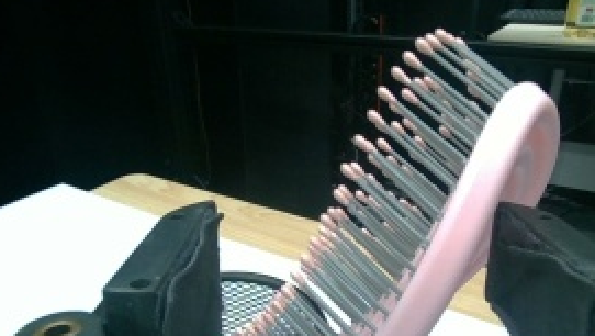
Along the viewing direction, how far away is the spot at pixel (x=582, y=60) in feet?
About 2.8 feet.

Along the viewing direction, how far away is the spot at pixel (x=115, y=110) in feet?
About 4.6 feet.

Along the viewing direction, how far away is the spot at pixel (x=165, y=113) in feet?
About 4.7 feet.

